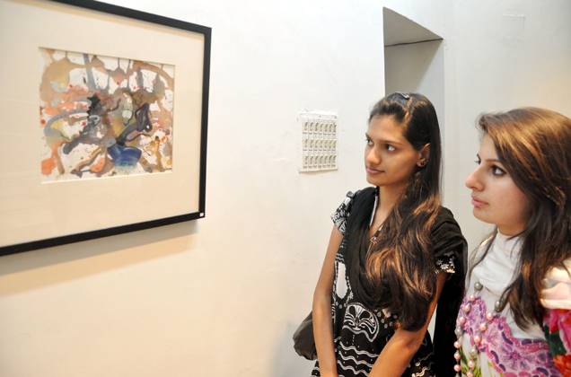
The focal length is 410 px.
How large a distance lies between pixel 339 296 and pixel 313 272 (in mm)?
290

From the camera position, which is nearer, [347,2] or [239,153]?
[239,153]

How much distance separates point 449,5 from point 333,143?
5.17 feet

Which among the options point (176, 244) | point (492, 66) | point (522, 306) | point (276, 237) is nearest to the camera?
point (522, 306)

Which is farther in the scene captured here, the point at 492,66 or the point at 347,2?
the point at 492,66

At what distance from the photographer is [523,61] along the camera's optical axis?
7.84 feet

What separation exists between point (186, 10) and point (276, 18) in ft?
1.19

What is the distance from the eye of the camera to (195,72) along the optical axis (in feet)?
3.36

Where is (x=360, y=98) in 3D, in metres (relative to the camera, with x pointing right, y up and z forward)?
(0.31, 0.38, 1.70)

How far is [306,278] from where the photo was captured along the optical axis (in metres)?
1.49

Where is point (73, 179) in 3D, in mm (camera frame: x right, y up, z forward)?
(-420, 17, 806)

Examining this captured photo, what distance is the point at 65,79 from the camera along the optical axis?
782 millimetres

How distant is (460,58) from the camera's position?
2.55m

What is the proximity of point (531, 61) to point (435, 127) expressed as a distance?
176 cm

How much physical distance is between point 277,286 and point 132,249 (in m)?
0.57

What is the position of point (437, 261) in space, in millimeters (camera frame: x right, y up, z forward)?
(368, -177, 986)

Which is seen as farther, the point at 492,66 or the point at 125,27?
the point at 492,66

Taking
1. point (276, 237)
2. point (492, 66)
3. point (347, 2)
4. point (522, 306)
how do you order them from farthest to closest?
1. point (492, 66)
2. point (347, 2)
3. point (276, 237)
4. point (522, 306)

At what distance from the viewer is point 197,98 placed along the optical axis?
1.03 meters

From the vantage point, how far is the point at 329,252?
120 centimetres

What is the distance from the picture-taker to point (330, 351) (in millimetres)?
1105

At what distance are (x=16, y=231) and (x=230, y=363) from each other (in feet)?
2.37

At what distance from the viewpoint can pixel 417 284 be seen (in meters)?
0.96
